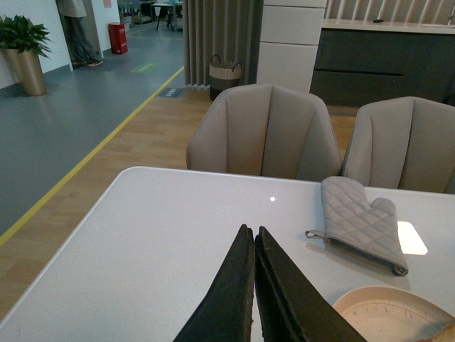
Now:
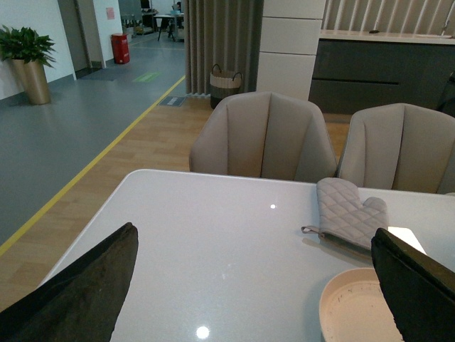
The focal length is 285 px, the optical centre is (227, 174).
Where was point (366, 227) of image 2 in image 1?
[375, 232]
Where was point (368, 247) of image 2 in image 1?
[378, 255]
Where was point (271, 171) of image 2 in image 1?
[273, 168]
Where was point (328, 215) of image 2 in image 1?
[334, 218]
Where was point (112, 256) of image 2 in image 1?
on the gripper
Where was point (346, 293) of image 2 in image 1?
[354, 306]
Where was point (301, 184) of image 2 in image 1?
[304, 183]
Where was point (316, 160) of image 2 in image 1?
[319, 157]
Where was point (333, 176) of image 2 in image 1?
[337, 174]
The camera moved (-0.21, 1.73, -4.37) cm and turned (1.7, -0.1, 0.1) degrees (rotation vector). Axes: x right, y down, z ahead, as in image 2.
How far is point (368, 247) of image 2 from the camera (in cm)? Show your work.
In image 1: (378, 255)
Lens distortion: small
Corrected for the turn = (378, 255) rotated by (-1.7, 0.1, -0.1) degrees = (380, 264)
Parallax in y = 264 - 247 = 17 px
Pixels from centre = 264 - 174 = 90 px
Depth = (focal length × move down - pixels from centre × move ahead) / parallax = (285 × 1.73 - 90 × (-4.37)) / 17 = (493.05 - (-393.3)) / 17 = 886.35 / 17 = 52.1 cm
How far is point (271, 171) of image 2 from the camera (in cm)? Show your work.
In image 1: (273, 168)
Lens distortion: small
Corrected for the turn = (273, 168) rotated by (-1.7, 0.1, -0.1) degrees = (273, 176)
Parallax in y = 176 - 171 = 5 px, too small to triangulate
Estimated depth ≈ 97.8 cm
